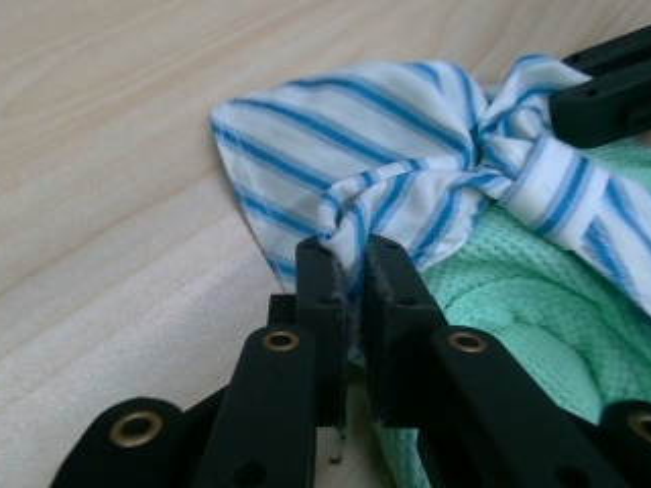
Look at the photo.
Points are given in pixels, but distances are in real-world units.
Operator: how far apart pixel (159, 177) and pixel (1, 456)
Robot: approx. 3.0 inches
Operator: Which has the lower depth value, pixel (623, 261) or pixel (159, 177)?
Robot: pixel (623, 261)
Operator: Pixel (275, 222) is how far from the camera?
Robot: approx. 4.1 inches
